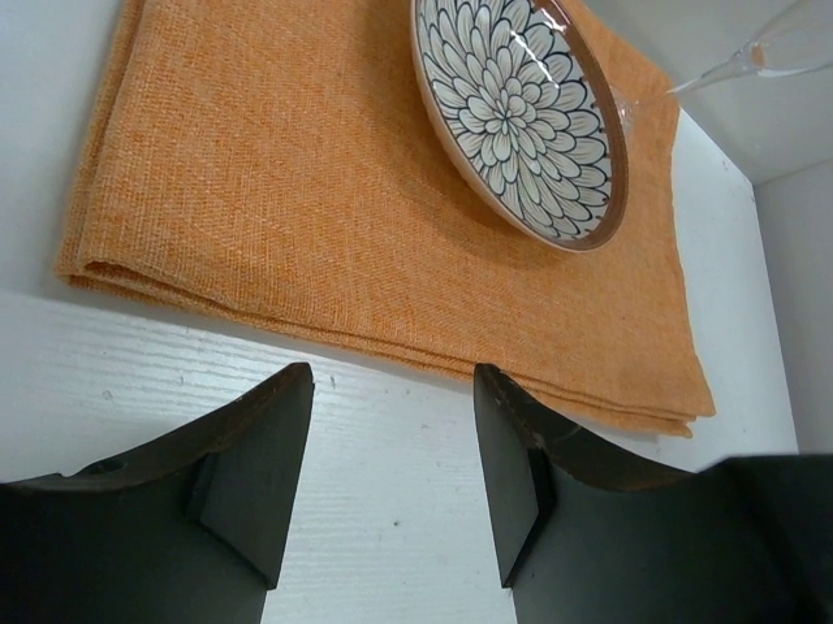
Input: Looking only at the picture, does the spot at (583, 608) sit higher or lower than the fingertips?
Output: Lower
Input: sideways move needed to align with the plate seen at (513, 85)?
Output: Right 7.2 centimetres
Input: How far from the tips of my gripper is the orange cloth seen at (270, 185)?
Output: Around 11.4 centimetres
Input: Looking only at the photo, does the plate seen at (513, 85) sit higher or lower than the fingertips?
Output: Higher
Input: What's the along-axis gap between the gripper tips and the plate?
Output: Around 26.9 centimetres
